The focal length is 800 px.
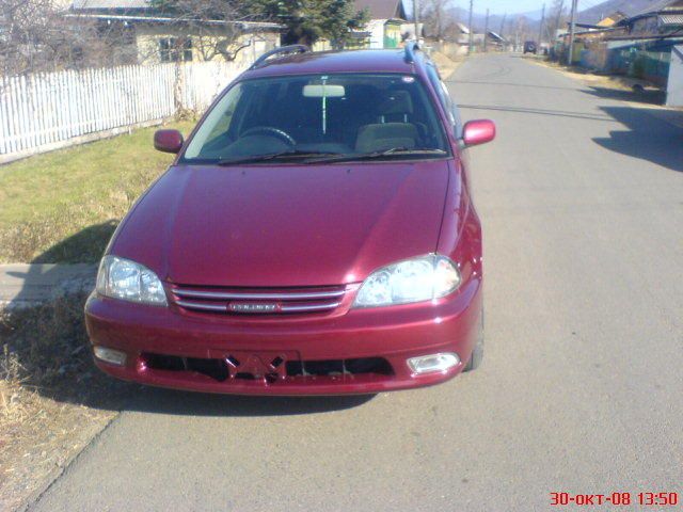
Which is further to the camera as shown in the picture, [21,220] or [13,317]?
[21,220]

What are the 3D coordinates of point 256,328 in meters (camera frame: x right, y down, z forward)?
(-0.37, 0.31, 3.51)

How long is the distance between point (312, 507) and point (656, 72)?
3152cm

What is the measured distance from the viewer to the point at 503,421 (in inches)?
154

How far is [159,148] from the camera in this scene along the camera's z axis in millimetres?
5402

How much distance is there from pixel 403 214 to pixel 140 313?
1339 mm

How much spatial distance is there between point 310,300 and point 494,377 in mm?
1416

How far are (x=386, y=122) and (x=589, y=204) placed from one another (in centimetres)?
438

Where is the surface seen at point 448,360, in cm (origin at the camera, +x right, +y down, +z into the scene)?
(49, 48, 369)

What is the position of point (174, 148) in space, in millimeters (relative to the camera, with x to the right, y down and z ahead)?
(-1105, -710, 5320)

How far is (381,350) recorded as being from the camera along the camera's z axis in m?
3.51

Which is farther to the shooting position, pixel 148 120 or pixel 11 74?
pixel 148 120

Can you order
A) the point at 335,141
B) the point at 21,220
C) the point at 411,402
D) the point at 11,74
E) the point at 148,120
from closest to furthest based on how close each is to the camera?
the point at 411,402, the point at 335,141, the point at 21,220, the point at 11,74, the point at 148,120

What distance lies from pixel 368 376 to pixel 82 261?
12.2ft

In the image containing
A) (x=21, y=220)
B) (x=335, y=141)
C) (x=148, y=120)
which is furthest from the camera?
(x=148, y=120)

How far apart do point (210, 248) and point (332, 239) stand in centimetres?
57

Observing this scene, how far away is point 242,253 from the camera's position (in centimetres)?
369

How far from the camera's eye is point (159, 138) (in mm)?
5355

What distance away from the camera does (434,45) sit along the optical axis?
68.6 meters

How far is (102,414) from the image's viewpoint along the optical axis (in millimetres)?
4070

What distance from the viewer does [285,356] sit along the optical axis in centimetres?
354

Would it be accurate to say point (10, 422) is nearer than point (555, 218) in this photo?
Yes

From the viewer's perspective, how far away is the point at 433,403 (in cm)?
412
